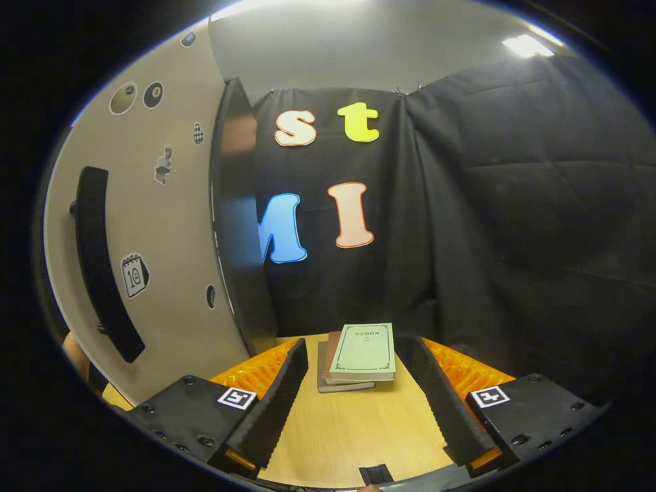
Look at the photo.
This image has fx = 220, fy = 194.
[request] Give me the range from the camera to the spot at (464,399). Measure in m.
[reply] 0.057
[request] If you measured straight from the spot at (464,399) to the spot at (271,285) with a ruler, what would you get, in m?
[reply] 0.846
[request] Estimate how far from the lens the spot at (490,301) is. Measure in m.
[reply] 0.556
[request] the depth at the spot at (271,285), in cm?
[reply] 84.6
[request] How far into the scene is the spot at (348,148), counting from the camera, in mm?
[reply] 853
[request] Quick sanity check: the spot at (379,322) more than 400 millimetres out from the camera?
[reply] Yes.
